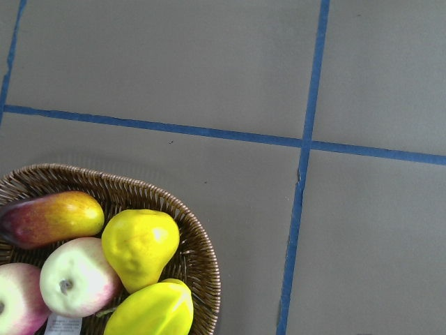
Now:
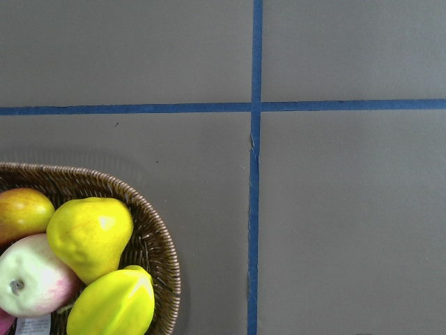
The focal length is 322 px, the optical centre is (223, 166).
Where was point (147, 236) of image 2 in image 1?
[187, 252]
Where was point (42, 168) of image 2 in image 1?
[101, 176]
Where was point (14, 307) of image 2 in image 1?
[60, 306]
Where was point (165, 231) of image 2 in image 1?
[212, 250]
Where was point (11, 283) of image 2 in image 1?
[61, 282]
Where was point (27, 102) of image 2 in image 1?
[88, 109]
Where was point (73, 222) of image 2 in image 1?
[132, 232]
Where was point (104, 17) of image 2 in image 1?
[173, 42]
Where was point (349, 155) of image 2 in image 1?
[390, 201]
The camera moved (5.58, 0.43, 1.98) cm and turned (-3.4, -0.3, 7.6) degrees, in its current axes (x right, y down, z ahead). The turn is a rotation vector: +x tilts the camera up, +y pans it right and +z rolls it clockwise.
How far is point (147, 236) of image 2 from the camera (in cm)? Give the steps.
In image 1: (187, 252)
Lens distortion: small
With the camera's turn undone = (187, 252) rotated by (3.4, 0.3, -7.6) degrees = (199, 236)
Shift in x = 199 - 147 = 52 px
Pixels from centre = 199 - 223 = -24 px
Depth = (focal length * move right - pixels from centre * move ahead) / shift = (322 * 5.58 - (-24) * 1.98) / 52 = (1796.76 - (-47.52)) / 52 = 1844.28 / 52 = 35.5 cm
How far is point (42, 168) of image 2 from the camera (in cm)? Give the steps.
In image 1: (101, 176)
Lens distortion: small
With the camera's turn undone = (101, 176) rotated by (3.4, 0.3, -7.6) degrees = (104, 173)
Shift in x = 104 - 42 = 62 px
Pixels from centre = 104 - 223 = -119 px
Depth = (focal length * move right - pixels from centre * move ahead) / shift = (322 * 5.58 - (-119) * 1.98) / 62 = (1796.76 - (-235.62)) / 62 = 2032.38 / 62 = 32.8 cm
